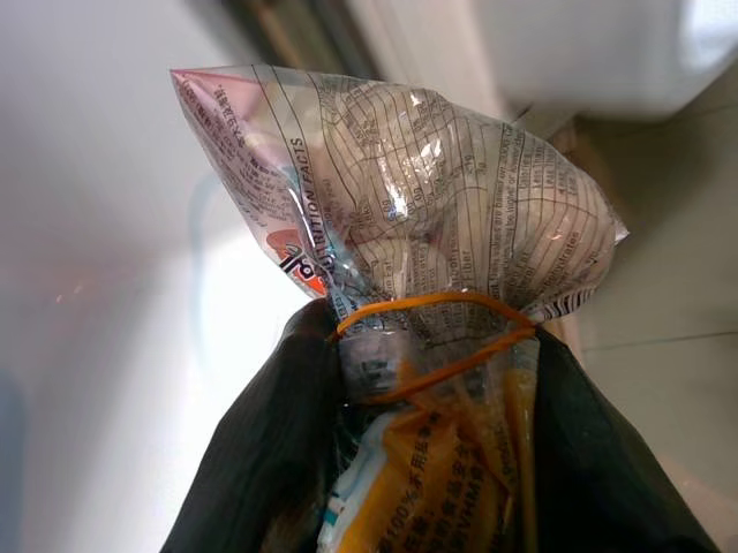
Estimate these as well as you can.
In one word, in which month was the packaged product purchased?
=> Unknown
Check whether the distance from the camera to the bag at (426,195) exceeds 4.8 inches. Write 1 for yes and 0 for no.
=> 0
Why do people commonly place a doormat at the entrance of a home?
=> A doormat allows people to wipe dirt and moisture from their shoes before entering.
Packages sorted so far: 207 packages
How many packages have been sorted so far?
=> 207 packages
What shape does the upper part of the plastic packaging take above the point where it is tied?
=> It fans out into a wide, flared shape with a pointed corner on the left.
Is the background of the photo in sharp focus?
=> No, the background appears noticeably blurred.
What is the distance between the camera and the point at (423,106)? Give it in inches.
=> 2.9 inches
